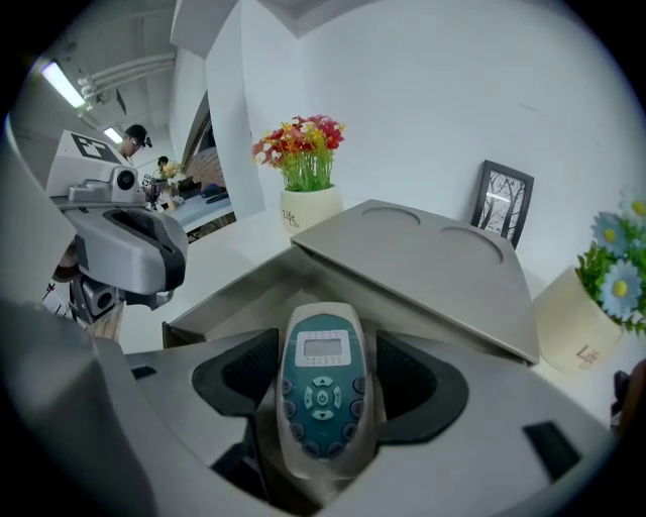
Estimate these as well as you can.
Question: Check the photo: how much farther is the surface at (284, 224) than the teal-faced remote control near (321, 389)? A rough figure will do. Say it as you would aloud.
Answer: nine inches

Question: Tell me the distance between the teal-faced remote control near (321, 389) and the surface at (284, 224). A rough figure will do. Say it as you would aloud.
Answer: eleven inches

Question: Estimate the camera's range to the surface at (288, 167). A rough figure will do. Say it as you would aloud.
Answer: eight inches

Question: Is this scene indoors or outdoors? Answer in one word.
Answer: Indoors

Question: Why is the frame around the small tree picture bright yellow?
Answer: The frame isn't yellow; it is dark.

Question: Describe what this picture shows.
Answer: A gripper with black fingertips is around a handheld device with buttons and a small screen, in front of an open grey box, with potted flowers and a small framed picture by a white wall.

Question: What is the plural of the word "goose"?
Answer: Geese

